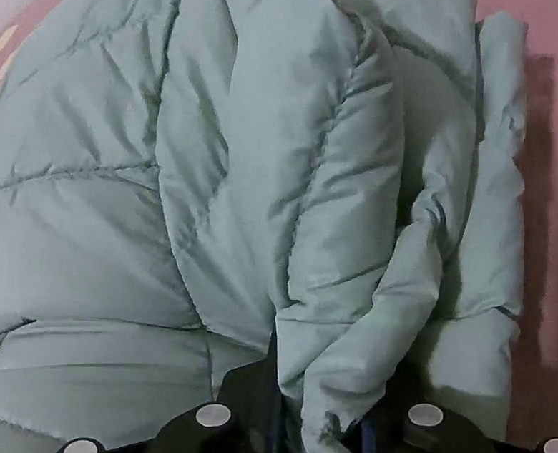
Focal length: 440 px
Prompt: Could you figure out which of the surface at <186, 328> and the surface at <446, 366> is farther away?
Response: The surface at <186, 328>

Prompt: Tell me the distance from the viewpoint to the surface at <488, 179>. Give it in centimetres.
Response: 10.9 cm

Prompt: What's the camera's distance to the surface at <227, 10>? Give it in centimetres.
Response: 12.9 cm

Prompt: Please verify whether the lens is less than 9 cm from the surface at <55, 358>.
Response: No

